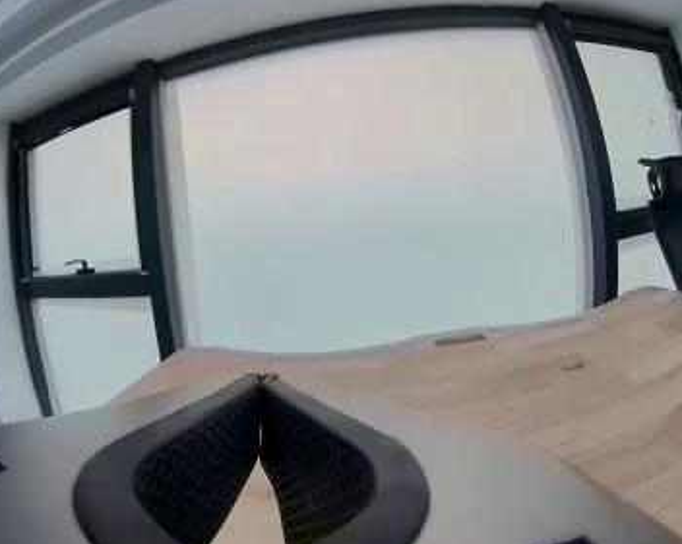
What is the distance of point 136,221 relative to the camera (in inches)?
33.80

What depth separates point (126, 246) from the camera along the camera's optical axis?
0.97 metres

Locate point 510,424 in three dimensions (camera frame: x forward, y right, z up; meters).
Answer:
(0.370, 0.231, -0.205)

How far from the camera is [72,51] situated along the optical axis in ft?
1.78

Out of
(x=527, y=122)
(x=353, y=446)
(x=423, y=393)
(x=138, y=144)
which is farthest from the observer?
(x=527, y=122)

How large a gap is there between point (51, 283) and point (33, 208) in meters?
0.41

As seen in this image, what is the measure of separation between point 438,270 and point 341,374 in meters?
0.60

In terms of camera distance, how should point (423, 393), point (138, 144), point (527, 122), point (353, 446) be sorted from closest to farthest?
point (353, 446) < point (423, 393) < point (138, 144) < point (527, 122)

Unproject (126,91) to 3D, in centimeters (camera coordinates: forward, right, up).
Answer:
(80.1, -81.0, 69.9)

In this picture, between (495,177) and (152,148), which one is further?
(495,177)

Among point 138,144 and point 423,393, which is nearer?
point 423,393

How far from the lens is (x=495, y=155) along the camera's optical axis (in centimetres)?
97.7

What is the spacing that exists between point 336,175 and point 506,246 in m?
0.65

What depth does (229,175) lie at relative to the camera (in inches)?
37.35

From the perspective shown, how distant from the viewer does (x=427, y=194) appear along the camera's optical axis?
0.99m

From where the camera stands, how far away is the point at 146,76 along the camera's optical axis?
2.565 feet

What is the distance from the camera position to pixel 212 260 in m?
0.99

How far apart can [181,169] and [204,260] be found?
14.28 inches

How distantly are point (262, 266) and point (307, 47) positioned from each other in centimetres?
83.1

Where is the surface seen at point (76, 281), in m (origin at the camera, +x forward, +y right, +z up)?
(0.927, -1.100, -0.083)

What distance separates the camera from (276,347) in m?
1.05

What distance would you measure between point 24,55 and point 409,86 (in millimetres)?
1517

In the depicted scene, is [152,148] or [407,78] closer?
[152,148]
